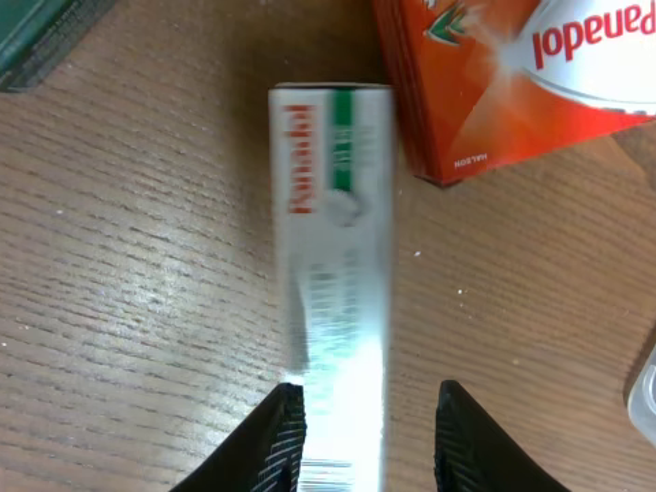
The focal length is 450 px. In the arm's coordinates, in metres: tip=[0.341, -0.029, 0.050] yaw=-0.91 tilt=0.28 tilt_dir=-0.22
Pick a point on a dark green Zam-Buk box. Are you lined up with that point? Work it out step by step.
Dark green Zam-Buk box: at (2, 40)
Going straight down, the gripper lands at: (345, 376)
Error right in the image ≈ -0.071 m
Error up in the image ≈ 0.074 m
Image right, in the arm's axes = (cos(yaw), sin(yaw)) = (cos(-0.91), sin(-0.91)) = (0.614, -0.790)
Image up, in the arm's axes = (-sin(yaw), cos(yaw)) = (0.790, 0.614)
Move = error right * image right + error up * image up = -0.071 * (0.614, -0.790) + 0.074 * (0.790, 0.614) = (0.015, 0.102) m
Goal = tip + move = (0.341, -0.029) + (0.015, 0.102) = (0.356, 0.073) m
Distance to move = sqrt(0.015^2 + 0.102^2) = 0.103 m
Lined up (within 0.02 m)? 0.103 >= 0.02, so no
